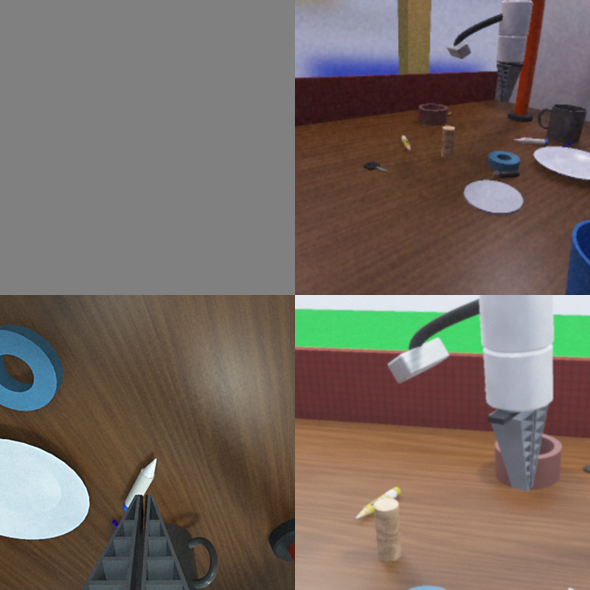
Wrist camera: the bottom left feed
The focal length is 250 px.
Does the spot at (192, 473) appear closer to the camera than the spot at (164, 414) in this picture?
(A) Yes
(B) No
B
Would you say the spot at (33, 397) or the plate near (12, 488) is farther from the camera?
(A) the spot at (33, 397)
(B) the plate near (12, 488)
B
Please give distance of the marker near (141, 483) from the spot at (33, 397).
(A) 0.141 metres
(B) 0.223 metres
A
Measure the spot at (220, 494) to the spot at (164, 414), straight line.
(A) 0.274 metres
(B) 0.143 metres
B
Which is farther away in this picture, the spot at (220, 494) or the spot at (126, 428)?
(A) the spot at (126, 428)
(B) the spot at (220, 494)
B
